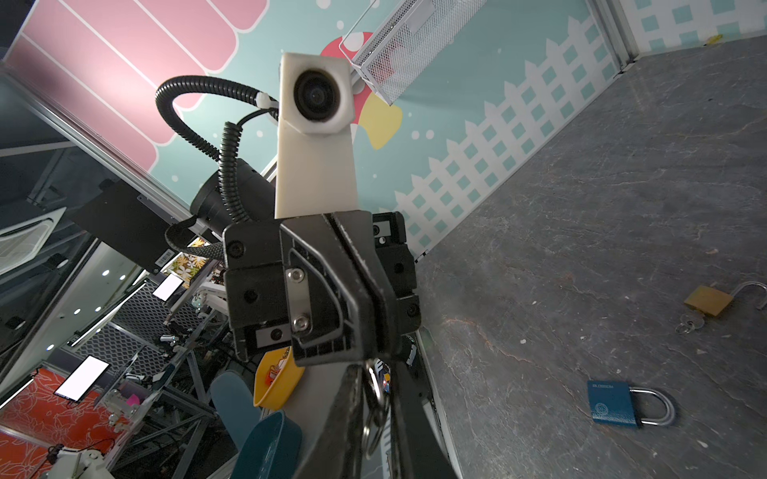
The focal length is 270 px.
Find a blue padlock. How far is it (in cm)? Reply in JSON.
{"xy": [611, 403], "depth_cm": 26.6}
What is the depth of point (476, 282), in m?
0.52
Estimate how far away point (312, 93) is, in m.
0.12
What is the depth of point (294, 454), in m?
0.56
